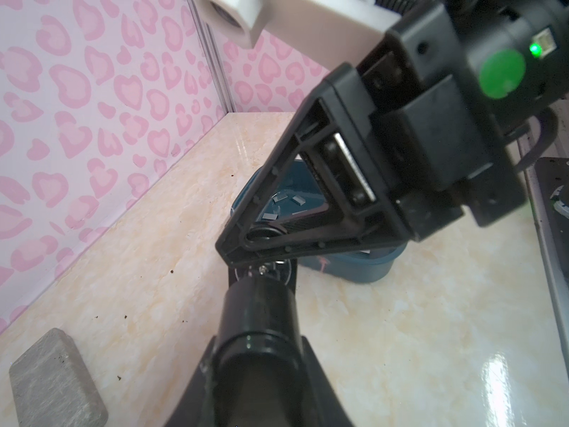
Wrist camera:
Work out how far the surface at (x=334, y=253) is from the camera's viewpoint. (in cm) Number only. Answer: 10.7
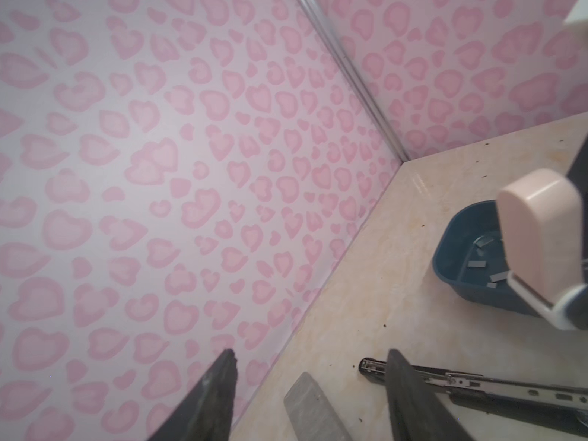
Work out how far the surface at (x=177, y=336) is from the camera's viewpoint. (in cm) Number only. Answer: 56.4
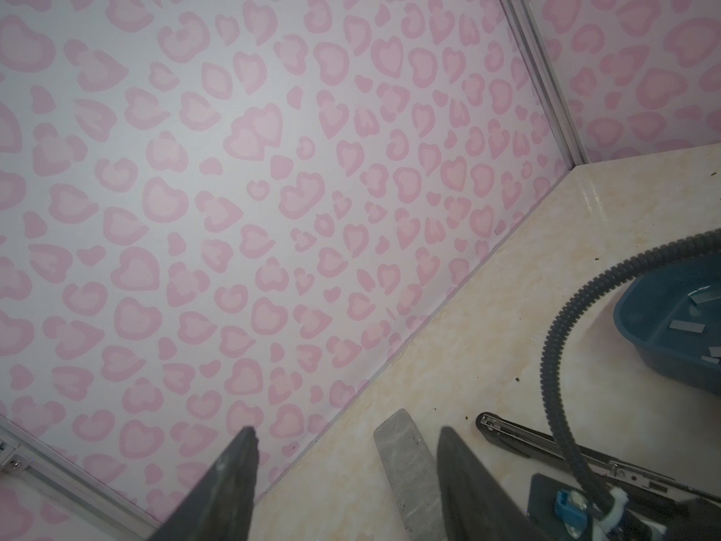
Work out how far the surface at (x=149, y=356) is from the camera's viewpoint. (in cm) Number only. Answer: 51.8
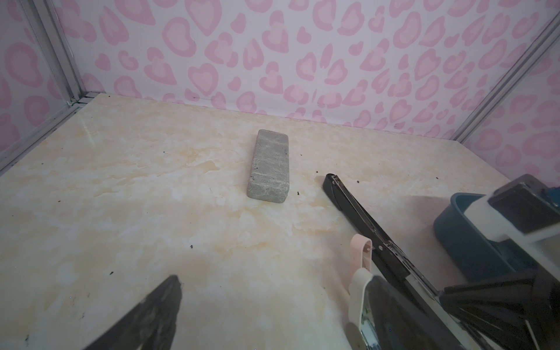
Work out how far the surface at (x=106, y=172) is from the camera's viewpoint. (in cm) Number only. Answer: 30.3
